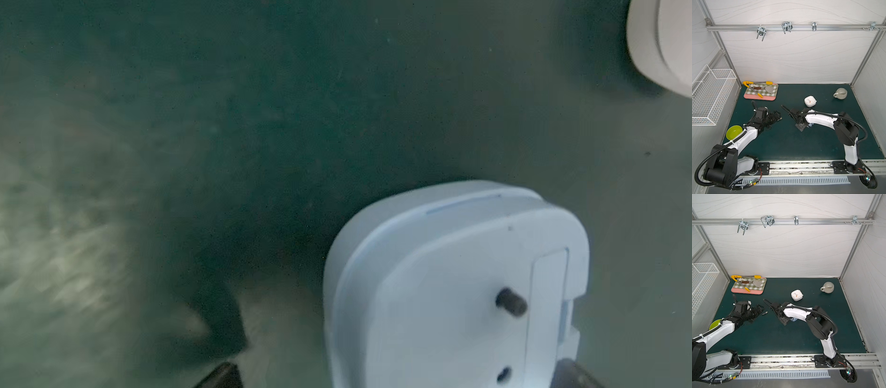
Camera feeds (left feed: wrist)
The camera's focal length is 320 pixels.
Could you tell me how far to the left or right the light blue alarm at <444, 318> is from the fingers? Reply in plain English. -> Taken left-right from the claw, the light blue alarm at <444, 318> is located 1.5 cm to the right.
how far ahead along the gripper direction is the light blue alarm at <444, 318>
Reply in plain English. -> Ignoring sideways offset, the light blue alarm at <444, 318> is ahead of the fingertips along the approach axis by 0.5 cm.
